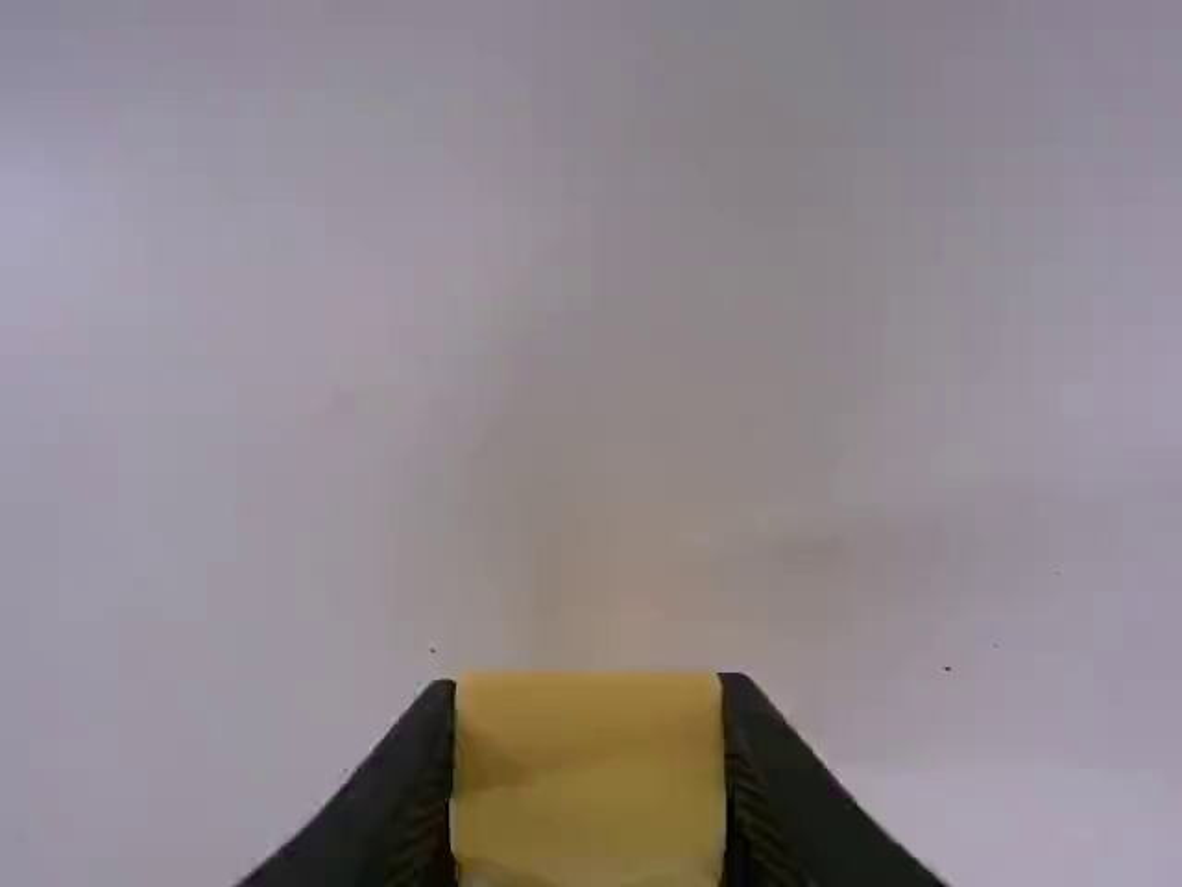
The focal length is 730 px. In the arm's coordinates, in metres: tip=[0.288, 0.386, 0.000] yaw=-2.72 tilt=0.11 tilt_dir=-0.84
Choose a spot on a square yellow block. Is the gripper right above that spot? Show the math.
Square yellow block: at (588, 777)
Where the gripper would land: (598, 718)
Offset right in the image ≈ -0.001 m
Offset up in the image ≈ 0.001 m
Image right, in the arm's axes = (cos(yaw), sin(yaw)) = (cos(-2.72), sin(-2.72)) = (-0.912, -0.409)
Image up, in the arm's axes = (-sin(yaw), cos(yaw)) = (0.409, -0.912)
Move = offset right × image right + offset up × image up = -0.001 × (-0.912, -0.409) + 0.001 × (0.409, -0.912) = (0.001, -0.001) m
New position = tip + move = (0.288, 0.386) + (0.001, -0.001) = (0.289, 0.385) m
Distance to move = √(0.001² + (-0.001)²) = 0.001 m
Lined up (within 0.02 m)? 0.001 < 0.02, so yes
